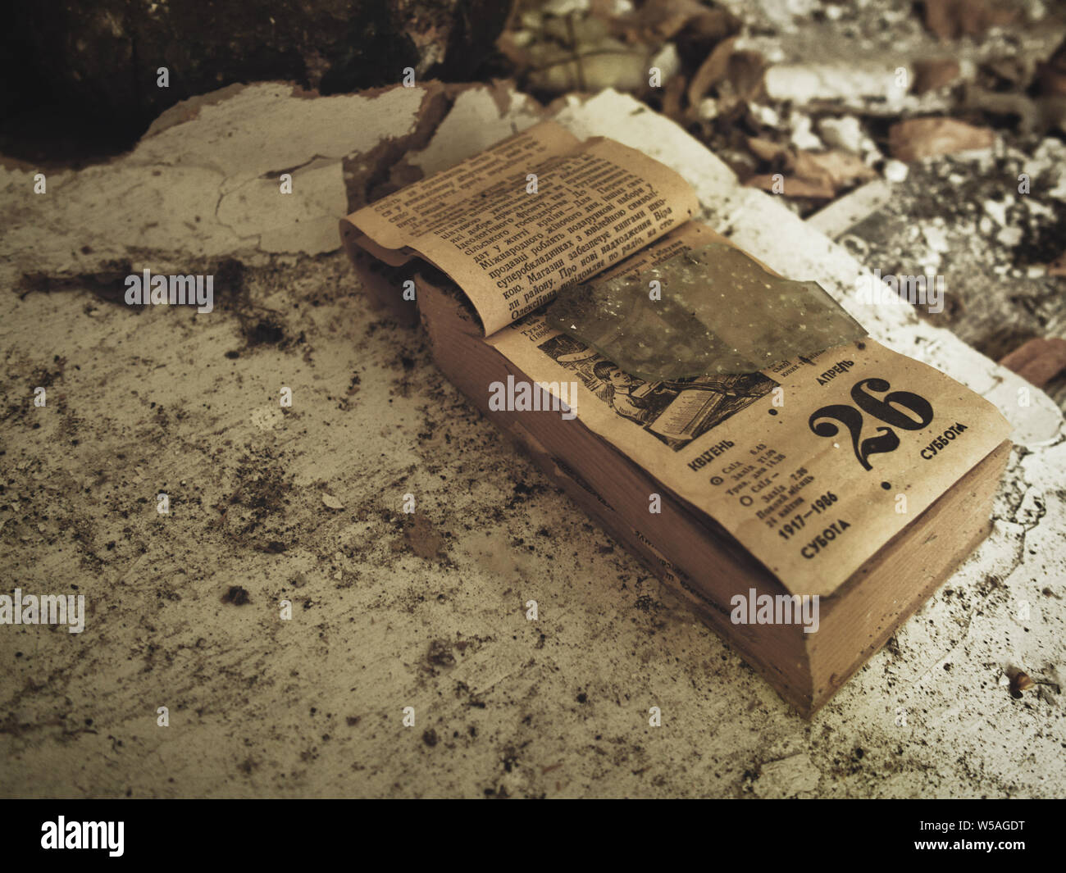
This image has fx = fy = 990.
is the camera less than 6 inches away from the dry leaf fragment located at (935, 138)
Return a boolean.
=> false
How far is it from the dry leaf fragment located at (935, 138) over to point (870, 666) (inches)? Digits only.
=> 7.8
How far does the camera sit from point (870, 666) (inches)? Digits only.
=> 8.0
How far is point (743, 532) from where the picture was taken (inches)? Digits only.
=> 7.1
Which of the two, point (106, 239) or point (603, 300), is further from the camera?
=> point (106, 239)
